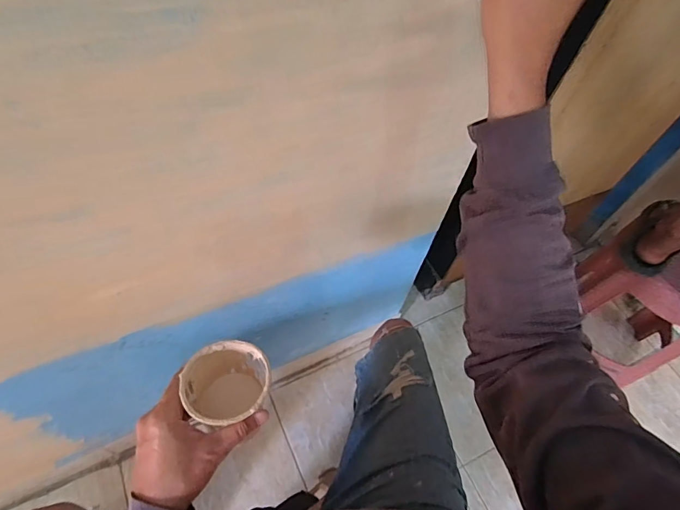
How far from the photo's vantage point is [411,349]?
0.709 meters

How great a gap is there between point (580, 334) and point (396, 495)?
1.142ft

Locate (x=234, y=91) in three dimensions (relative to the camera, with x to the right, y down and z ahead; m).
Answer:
(-0.105, -0.162, 0.410)

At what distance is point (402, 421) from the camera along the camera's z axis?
62.0 cm

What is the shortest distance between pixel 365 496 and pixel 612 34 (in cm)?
78.8

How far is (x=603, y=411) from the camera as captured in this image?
0.920 ft

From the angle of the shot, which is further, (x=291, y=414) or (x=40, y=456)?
(x=291, y=414)

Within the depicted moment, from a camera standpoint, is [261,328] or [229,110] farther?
[261,328]

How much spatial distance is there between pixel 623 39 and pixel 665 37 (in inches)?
3.75

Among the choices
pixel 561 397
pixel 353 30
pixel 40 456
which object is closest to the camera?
pixel 561 397

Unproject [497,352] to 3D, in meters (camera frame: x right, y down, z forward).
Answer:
(0.140, 0.087, 0.368)

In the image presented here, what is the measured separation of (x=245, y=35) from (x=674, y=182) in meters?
1.506

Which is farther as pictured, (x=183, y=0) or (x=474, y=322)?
(x=474, y=322)

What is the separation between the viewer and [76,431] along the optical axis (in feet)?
2.778

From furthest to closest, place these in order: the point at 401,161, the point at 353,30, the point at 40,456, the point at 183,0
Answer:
1. the point at 40,456
2. the point at 401,161
3. the point at 353,30
4. the point at 183,0

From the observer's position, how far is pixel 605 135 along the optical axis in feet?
3.106

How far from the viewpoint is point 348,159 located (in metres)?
0.578

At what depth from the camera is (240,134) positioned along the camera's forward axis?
0.450m

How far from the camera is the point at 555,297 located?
34.5 centimetres

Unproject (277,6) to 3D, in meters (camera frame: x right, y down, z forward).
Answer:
(-0.056, -0.220, 0.366)

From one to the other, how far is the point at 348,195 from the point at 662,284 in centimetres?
78.4

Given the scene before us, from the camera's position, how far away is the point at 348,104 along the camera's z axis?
1.628ft

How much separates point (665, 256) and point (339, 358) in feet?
2.796
